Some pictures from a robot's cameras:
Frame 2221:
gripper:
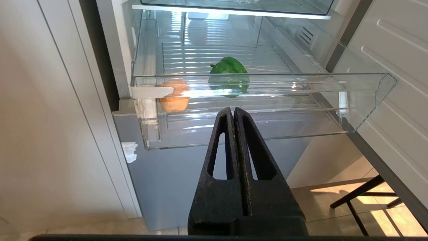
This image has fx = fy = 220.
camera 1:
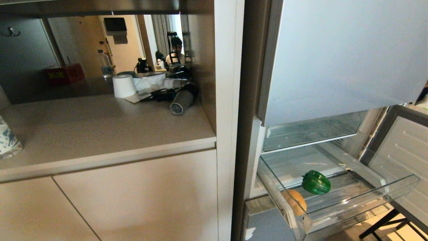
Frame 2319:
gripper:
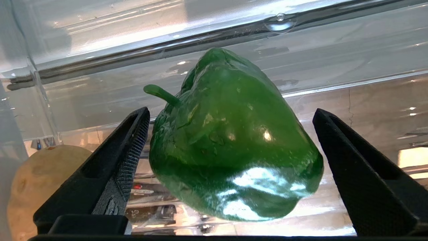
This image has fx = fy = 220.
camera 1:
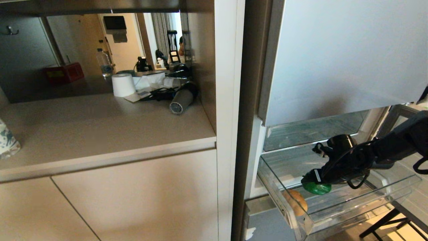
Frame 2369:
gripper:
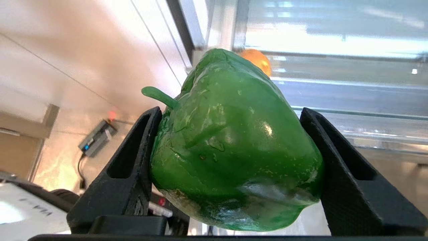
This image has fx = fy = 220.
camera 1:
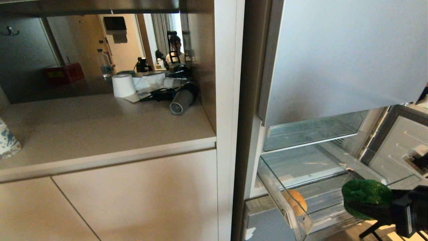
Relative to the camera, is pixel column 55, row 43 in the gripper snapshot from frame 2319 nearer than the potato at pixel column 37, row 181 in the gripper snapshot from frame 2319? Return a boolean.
False
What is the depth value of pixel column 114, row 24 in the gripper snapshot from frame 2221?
The camera is 456 millimeters from pixel column 114, row 24 in the gripper snapshot from frame 2221.
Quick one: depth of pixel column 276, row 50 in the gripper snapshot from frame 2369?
It's roughly 439 millimeters from the lens.
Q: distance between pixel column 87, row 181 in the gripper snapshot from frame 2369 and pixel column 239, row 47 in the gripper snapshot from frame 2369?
1280 millimeters or so.
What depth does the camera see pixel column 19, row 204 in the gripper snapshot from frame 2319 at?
Approximately 126 millimeters.
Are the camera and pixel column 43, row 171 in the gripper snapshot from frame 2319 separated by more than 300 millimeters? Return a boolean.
False
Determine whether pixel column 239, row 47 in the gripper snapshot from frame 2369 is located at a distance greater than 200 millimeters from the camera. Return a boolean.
True
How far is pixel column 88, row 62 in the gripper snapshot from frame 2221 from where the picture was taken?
Around 518 millimeters.
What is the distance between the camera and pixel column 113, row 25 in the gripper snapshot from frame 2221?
Estimated at 457 millimeters.
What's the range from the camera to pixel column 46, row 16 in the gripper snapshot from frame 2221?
The depth is 425 millimeters.
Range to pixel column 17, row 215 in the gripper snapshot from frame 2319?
Its depth is about 126 millimeters.
